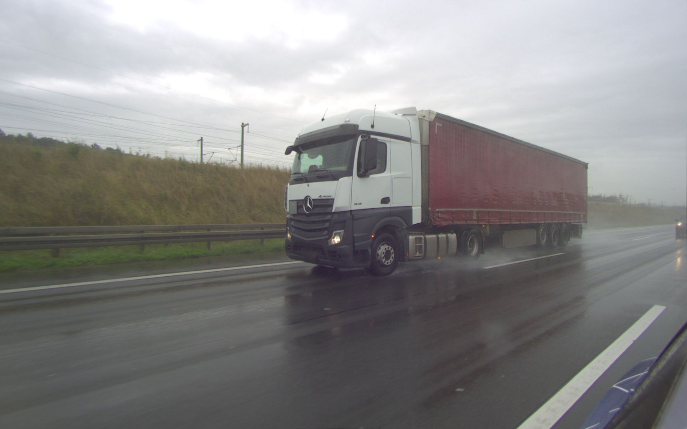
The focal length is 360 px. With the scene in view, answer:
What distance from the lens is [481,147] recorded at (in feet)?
35.2

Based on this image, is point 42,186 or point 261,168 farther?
point 261,168

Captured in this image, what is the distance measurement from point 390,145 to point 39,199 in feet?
41.6

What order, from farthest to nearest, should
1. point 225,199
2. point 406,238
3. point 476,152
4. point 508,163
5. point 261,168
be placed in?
point 261,168
point 225,199
point 508,163
point 476,152
point 406,238

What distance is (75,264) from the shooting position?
358 inches

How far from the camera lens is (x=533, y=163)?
13.4 meters

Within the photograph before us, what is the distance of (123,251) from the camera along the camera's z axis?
10.3 meters

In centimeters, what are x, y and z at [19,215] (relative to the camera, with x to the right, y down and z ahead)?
(-1049, 17, 1168)

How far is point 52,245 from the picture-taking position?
29.6 ft

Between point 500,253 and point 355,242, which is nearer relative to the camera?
point 355,242

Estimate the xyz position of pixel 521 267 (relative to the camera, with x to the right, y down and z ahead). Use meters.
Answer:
(4.90, 1.47, 9.51)

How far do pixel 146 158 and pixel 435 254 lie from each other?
16.3m

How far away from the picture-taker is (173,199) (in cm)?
1601

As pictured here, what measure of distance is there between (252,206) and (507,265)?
1248cm

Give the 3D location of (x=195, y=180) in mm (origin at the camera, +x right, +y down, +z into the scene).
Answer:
(-7265, -1488, 18045)

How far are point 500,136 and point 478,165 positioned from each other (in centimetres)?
177

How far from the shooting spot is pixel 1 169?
529 inches

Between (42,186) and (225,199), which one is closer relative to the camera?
(42,186)

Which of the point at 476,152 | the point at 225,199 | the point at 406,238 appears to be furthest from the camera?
the point at 225,199

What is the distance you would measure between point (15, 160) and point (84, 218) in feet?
16.6

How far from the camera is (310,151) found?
30.2 ft

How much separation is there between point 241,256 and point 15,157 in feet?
35.0

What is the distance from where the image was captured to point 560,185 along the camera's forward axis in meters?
15.1
